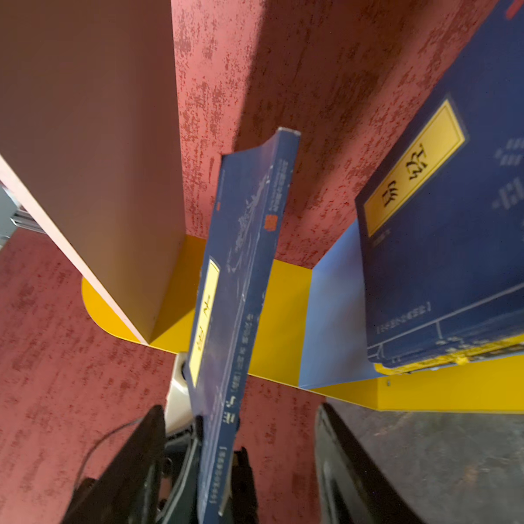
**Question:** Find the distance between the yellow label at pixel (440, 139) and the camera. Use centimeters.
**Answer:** 16.4 centimeters.

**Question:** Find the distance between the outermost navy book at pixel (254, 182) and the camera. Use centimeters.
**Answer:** 14.0 centimeters.

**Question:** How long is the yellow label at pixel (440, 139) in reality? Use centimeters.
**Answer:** 8.8 centimeters.

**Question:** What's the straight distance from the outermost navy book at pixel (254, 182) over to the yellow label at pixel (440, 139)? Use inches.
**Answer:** 4.4 inches.

